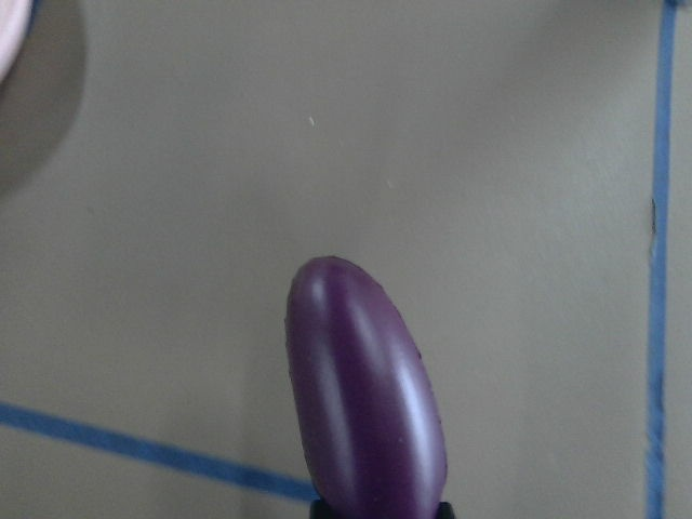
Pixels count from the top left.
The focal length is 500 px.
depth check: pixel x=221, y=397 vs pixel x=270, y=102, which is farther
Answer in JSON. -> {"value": "pixel x=270, y=102"}
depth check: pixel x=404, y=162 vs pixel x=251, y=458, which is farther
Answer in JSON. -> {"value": "pixel x=404, y=162"}
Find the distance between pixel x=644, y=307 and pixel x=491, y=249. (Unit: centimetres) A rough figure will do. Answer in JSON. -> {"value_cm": 9}
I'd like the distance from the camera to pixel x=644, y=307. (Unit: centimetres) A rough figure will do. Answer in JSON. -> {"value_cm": 28}
